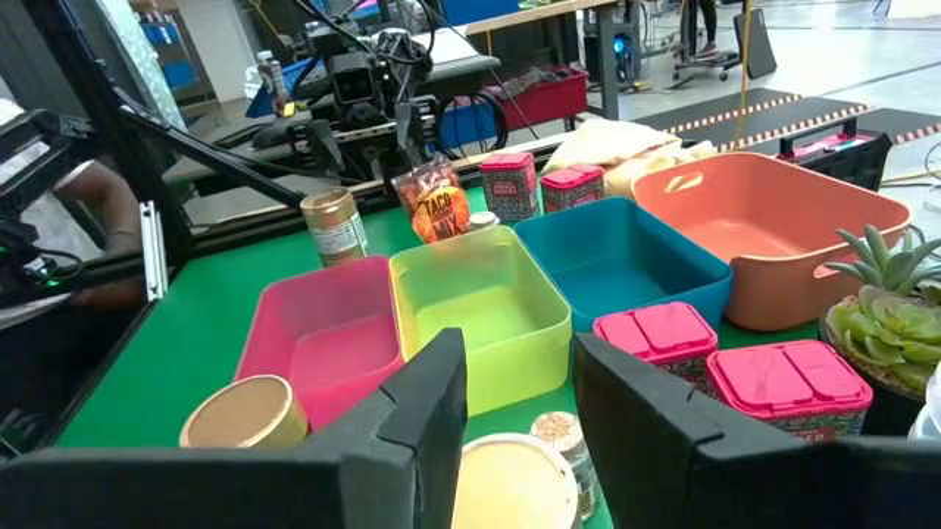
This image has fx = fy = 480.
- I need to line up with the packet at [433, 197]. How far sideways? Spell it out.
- Fifty-five millimetres left.
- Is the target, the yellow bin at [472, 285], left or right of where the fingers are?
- Left.
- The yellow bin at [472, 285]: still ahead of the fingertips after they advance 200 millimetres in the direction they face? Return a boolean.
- True
